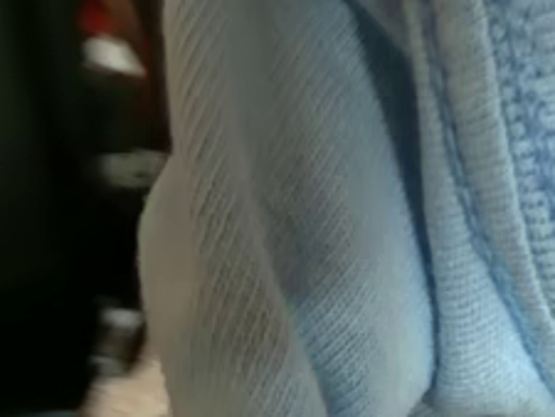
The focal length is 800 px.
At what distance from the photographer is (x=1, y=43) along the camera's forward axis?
0.556ft

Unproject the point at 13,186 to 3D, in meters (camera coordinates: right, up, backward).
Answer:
(-0.060, 0.005, -0.185)

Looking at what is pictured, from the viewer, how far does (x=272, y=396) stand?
0.07m

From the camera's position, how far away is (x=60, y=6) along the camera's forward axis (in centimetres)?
18.0

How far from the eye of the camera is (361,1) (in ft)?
0.23

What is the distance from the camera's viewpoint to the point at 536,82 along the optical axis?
0.251 feet

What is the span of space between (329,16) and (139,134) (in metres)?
0.15

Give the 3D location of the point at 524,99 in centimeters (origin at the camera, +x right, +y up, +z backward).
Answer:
(2.4, 1.1, -7.7)

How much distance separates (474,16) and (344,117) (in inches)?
0.61

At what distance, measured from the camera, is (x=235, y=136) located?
7.4 centimetres

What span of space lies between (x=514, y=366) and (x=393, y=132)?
0.03 metres

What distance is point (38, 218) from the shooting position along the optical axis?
0.633ft

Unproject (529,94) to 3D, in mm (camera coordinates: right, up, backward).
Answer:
(25, 11, -77)

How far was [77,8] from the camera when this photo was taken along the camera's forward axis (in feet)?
0.62

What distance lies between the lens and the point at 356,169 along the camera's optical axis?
7.7 cm
